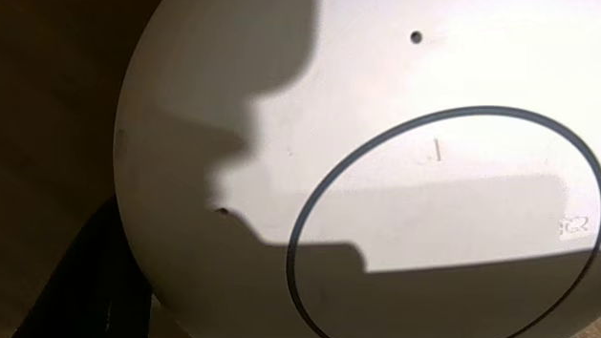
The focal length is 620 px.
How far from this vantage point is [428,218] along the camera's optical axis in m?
0.08

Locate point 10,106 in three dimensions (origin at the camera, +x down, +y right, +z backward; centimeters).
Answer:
(-1.4, -6.5, -14.3)

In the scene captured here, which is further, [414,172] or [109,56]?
[109,56]

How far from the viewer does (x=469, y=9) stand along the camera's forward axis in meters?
0.07

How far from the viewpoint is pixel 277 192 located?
78 millimetres

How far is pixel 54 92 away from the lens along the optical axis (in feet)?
0.47

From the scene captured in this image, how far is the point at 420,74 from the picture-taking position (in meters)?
0.07

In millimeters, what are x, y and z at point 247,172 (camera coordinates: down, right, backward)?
(1, -6, -77)

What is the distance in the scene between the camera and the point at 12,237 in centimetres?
15.3

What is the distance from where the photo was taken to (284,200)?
0.08 meters

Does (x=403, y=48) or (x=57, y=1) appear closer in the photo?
(x=403, y=48)

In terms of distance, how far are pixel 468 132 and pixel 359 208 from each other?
0.66 inches

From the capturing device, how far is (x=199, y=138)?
0.254 ft

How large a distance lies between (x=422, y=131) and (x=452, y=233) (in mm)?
16

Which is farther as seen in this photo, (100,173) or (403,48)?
(100,173)

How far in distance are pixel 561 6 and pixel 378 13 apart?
22mm

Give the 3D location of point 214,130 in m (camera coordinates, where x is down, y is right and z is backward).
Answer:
(-0.005, -0.010, -0.077)

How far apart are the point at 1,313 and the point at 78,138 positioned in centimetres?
5.2

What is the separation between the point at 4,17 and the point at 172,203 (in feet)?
0.26

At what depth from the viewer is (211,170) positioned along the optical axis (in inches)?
3.07
